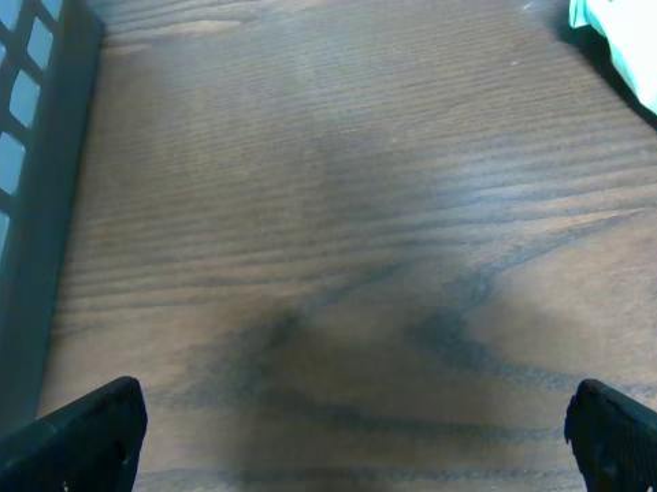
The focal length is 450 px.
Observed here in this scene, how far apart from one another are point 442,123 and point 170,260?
15.1cm

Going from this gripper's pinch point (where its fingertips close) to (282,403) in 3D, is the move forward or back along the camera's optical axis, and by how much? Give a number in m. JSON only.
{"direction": "forward", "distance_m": 0.089}

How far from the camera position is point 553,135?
0.206 m

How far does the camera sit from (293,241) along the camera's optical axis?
0.696 feet

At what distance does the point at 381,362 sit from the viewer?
0.596 ft

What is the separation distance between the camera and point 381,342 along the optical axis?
18.5 centimetres

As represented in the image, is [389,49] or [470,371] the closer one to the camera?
[470,371]

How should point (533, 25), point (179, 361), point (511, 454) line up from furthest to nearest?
point (533, 25), point (179, 361), point (511, 454)

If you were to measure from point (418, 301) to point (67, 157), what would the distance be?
200 mm

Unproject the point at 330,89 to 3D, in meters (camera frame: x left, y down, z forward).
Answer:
(-0.001, -0.086, 0.245)

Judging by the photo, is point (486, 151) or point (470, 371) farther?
point (486, 151)

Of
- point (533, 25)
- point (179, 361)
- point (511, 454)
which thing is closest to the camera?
point (511, 454)

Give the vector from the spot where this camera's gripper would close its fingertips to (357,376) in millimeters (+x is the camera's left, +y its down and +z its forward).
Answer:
(-8, 20, 87)

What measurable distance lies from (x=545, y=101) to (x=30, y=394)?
275mm

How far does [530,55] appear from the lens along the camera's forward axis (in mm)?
227

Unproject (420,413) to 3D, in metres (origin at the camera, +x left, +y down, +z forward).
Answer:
(-0.036, 0.065, 0.171)

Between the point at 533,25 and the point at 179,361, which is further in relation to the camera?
the point at 533,25

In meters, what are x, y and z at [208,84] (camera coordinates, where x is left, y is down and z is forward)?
(0.070, -0.096, 0.265)

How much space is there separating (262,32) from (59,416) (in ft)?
0.833

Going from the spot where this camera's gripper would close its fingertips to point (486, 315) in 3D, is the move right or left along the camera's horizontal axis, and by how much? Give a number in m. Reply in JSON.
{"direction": "right", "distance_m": 0.061}

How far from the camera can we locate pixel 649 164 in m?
0.190

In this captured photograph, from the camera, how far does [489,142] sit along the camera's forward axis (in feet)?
0.693

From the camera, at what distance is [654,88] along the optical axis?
0.181 m

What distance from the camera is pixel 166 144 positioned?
25.2 centimetres

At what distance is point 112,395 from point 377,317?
0.390 ft

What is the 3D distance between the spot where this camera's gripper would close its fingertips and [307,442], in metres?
0.093

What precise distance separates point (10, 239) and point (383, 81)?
19.3 centimetres
